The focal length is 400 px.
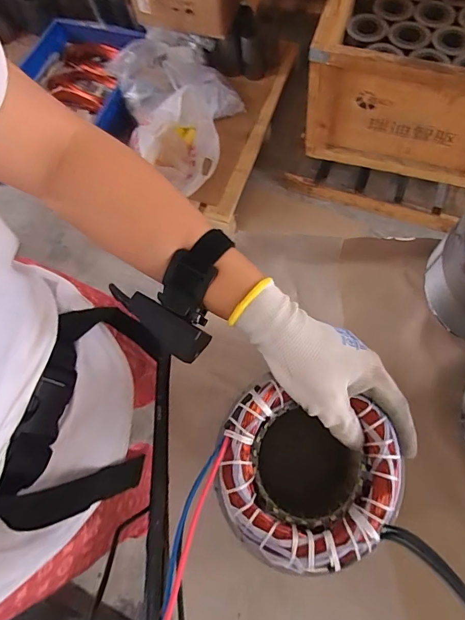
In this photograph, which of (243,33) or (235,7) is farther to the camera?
(243,33)

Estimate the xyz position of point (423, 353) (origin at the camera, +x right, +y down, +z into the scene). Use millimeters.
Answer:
(249, 50, 486)

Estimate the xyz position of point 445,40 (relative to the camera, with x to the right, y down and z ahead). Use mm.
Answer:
(792, -1002, 1260)

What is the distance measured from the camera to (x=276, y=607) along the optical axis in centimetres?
44.4

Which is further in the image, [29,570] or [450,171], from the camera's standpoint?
[450,171]

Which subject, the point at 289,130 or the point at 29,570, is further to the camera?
the point at 289,130

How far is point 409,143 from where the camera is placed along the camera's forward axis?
1.143 metres

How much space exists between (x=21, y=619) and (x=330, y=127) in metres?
1.523

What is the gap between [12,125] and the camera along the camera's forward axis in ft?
0.922

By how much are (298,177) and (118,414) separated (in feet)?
4.181

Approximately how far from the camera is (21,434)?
317 mm

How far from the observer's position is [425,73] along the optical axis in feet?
2.881

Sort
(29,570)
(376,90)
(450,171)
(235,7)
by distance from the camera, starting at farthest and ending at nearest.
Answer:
1. (235,7)
2. (450,171)
3. (376,90)
4. (29,570)

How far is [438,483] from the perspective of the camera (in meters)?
0.442

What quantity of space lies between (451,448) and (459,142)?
101.8cm

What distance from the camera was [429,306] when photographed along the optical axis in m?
0.490

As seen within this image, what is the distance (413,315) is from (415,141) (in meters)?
0.907

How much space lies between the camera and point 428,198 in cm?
131.8

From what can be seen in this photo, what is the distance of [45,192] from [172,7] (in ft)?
4.903

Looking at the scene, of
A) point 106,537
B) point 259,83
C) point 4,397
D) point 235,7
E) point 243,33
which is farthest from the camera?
point 259,83

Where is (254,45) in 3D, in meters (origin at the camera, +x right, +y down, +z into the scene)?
(0.101, -1.066, 1.465)

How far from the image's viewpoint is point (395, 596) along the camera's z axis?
42.2cm

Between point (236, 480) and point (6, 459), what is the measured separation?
159 mm
